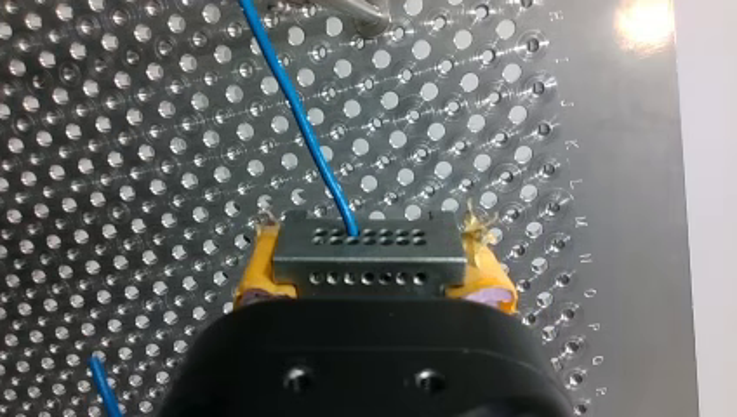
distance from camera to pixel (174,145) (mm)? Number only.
292
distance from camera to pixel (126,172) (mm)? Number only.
300
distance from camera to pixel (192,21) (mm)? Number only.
270
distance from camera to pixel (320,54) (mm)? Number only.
264
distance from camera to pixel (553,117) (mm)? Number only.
255
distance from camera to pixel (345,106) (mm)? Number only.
268
